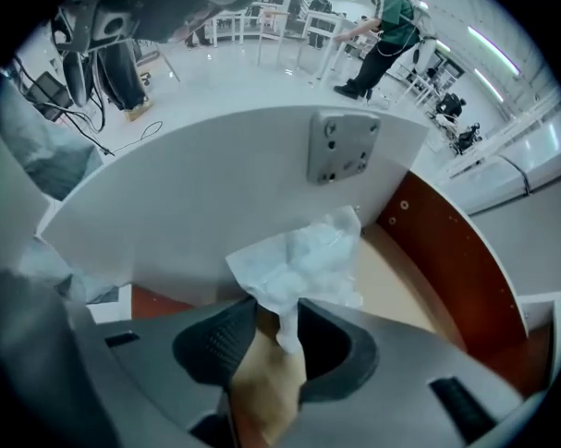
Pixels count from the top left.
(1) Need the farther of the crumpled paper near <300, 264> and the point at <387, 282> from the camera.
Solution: The point at <387, 282>
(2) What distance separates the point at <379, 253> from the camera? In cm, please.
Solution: Approx. 16.4 centimetres
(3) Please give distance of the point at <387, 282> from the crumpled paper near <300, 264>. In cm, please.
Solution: Approx. 12.9 centimetres
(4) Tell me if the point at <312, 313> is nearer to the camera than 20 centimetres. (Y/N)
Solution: Y
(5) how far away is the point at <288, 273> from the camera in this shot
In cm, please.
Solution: Approx. 10.3 centimetres
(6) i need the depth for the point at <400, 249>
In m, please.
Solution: Approx. 0.163 metres
